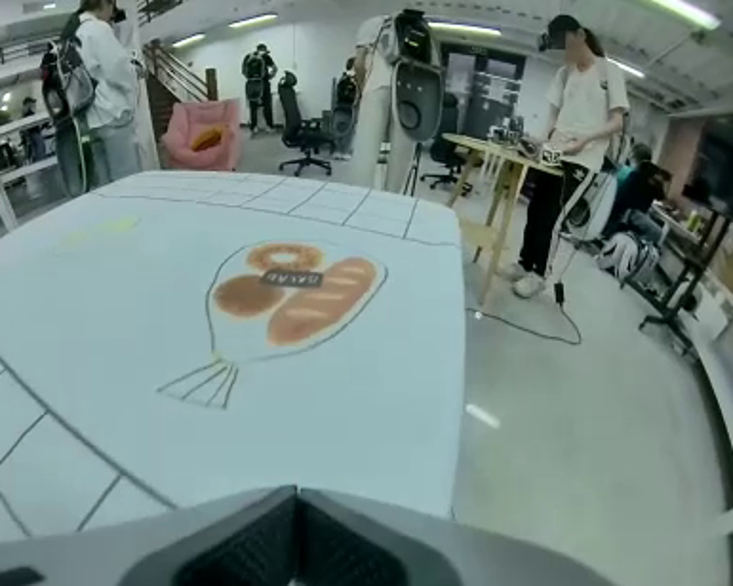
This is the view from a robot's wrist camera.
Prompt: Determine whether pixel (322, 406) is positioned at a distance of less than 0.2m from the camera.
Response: yes

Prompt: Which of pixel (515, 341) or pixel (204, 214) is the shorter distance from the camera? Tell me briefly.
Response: Measured from the camera, the closer of pixel (515, 341) and pixel (204, 214) is pixel (204, 214).

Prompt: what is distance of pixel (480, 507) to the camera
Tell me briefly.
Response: Seen from the camera, pixel (480, 507) lies at a depth of 0.657m.

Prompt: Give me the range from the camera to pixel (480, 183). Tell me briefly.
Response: Along the camera's viewing axis, pixel (480, 183) is 4.078m out.

